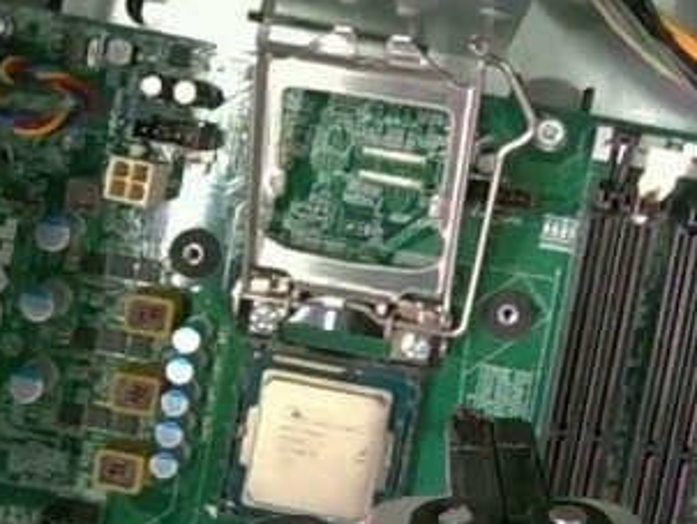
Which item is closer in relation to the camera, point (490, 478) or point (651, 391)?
point (490, 478)

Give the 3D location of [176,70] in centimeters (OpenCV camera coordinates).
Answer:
(-4.0, -4.6, 21.9)

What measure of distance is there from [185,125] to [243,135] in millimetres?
14

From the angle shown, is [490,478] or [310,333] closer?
[490,478]

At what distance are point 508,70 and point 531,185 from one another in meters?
0.03

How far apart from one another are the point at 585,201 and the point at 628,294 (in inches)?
0.93

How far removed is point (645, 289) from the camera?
8.30 inches

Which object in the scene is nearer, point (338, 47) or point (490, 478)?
point (490, 478)

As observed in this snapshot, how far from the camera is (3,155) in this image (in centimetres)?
22.5

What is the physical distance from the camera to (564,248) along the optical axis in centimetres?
21.4

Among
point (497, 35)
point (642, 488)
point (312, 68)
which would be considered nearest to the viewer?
point (497, 35)

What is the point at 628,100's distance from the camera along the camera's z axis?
21.6cm

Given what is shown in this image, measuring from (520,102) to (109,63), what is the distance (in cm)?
9.8

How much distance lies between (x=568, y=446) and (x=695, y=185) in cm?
6.7

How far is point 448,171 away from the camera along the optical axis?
198 mm

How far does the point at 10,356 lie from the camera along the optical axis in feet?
0.77

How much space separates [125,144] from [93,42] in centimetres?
2.5

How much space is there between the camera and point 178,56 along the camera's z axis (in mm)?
218

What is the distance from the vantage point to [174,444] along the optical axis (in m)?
0.22

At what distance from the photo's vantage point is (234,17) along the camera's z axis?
0.730 feet

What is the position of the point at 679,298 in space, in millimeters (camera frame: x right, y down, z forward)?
(77, 9, 207)

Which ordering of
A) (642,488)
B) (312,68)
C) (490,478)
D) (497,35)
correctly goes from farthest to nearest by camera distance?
(642,488) > (312,68) > (497,35) > (490,478)

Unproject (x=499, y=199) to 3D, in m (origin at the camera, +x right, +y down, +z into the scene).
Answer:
(0.035, -0.014, 0.207)
